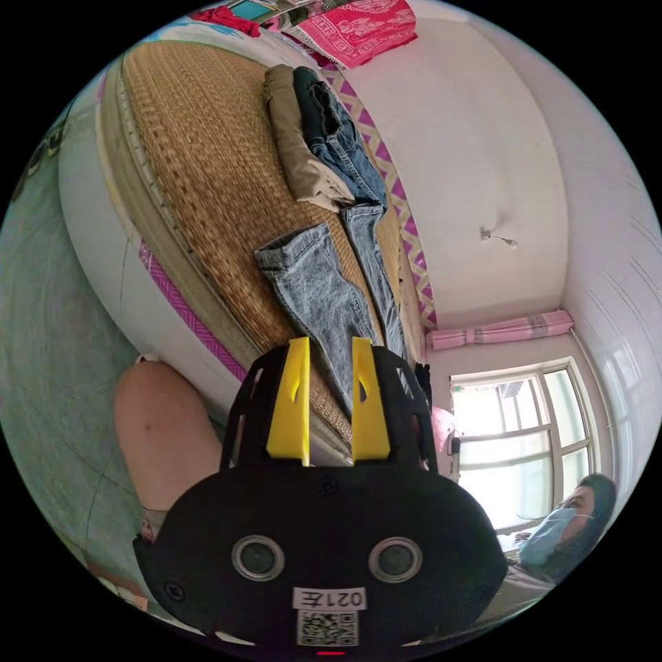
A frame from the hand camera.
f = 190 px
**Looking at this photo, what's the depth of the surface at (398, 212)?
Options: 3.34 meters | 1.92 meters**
1.92 meters

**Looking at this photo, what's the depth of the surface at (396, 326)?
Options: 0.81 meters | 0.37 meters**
0.81 meters

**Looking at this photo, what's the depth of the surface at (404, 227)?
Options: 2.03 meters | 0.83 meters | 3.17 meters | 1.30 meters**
2.03 meters

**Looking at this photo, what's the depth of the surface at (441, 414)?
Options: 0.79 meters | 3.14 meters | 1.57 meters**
1.57 meters

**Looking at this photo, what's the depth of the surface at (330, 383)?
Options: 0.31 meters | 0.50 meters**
0.31 meters

